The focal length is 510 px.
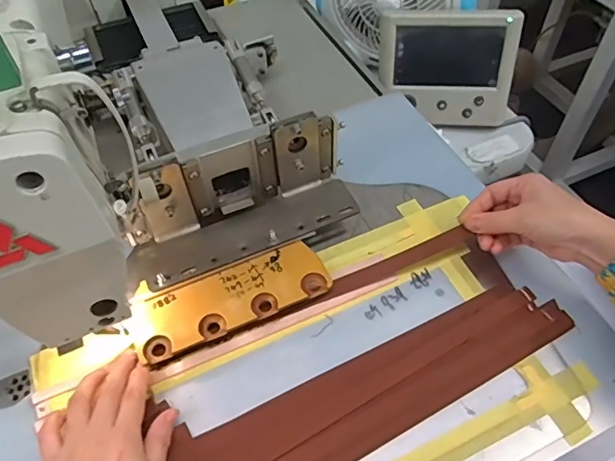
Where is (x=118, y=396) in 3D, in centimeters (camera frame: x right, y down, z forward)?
(-14.8, 13.1, 40.1)

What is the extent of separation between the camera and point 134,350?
1.469ft

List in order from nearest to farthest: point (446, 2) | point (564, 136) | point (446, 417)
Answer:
point (446, 417) < point (446, 2) < point (564, 136)

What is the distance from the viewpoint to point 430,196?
1.852ft

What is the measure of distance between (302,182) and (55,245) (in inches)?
10.77

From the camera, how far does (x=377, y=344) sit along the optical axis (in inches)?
18.29

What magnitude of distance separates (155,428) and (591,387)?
0.37 meters

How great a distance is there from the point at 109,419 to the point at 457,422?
0.912 feet

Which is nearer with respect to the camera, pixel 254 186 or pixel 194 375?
pixel 194 375

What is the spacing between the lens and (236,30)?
0.87 meters

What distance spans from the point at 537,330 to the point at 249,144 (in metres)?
0.32

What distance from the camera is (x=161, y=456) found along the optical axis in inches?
15.24

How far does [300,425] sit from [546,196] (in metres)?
0.30

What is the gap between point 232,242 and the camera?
0.49 metres

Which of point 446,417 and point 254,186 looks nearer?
point 446,417

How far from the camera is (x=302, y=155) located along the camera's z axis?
504mm

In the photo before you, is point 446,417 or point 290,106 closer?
point 446,417

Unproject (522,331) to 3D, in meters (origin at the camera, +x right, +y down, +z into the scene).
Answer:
(0.196, 0.093, 0.457)

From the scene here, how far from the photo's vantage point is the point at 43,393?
1.447 ft

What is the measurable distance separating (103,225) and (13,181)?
0.177 ft

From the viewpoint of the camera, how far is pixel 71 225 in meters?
0.29

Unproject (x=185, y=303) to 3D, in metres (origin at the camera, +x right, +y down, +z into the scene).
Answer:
(-0.111, 0.067, 0.466)

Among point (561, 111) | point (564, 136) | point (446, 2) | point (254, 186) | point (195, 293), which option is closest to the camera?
point (195, 293)
